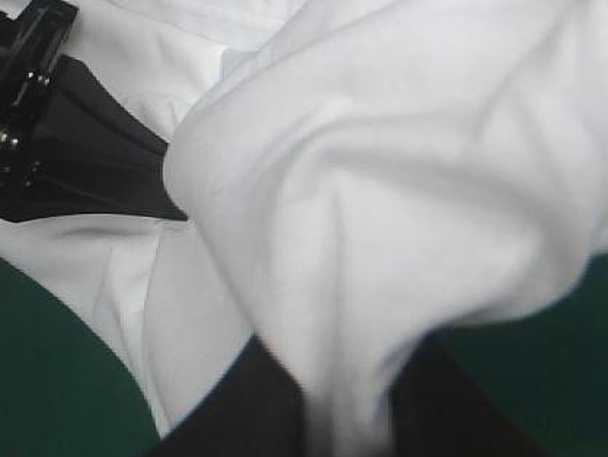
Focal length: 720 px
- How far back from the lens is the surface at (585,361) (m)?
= 0.232
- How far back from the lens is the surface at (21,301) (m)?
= 0.368
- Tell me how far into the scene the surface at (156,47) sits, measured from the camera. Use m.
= 0.323
